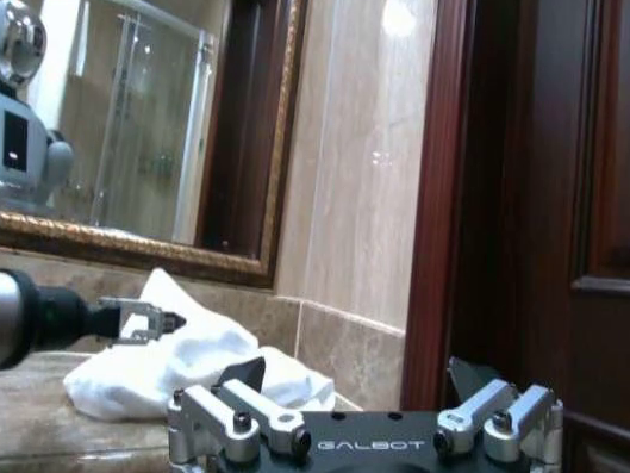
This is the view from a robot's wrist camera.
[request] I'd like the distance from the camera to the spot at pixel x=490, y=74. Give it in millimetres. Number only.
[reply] 611
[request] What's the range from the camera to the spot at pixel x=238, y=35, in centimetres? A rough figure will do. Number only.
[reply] 160
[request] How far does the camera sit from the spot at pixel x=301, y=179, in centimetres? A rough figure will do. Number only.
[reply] 97
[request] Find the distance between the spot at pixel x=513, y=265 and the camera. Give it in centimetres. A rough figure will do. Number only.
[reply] 56
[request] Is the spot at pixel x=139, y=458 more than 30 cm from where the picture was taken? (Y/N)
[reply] Y
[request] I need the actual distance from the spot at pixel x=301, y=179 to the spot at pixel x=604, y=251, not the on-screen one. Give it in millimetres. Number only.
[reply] 650
